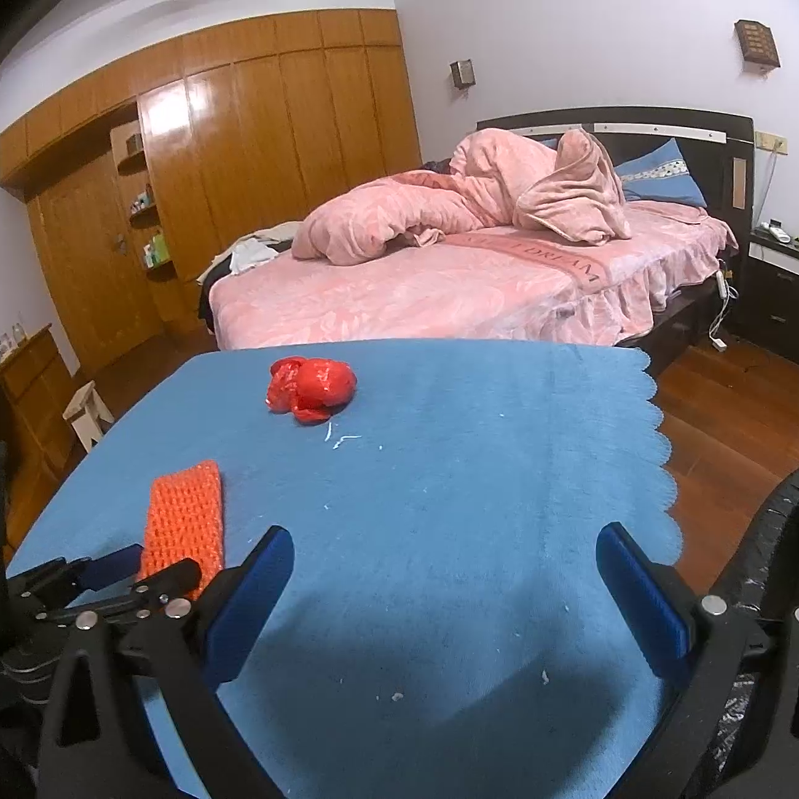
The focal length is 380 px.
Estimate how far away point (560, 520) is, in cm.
18.9
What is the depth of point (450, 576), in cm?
17.3
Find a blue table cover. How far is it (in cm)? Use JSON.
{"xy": [445, 645], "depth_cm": 14.5}
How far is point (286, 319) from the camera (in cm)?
62.7
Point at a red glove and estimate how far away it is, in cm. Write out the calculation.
Location: (302, 386)
Edges: (308, 422), (314, 358)
Apparent size = √((314 − 308)² + (422 − 358)²) = 64 px
Physical size ≈ 5.0 cm
Distance from the camera = focal length × physical size / apparent size = 380 × 5.0 / 64 = 29.7 cm
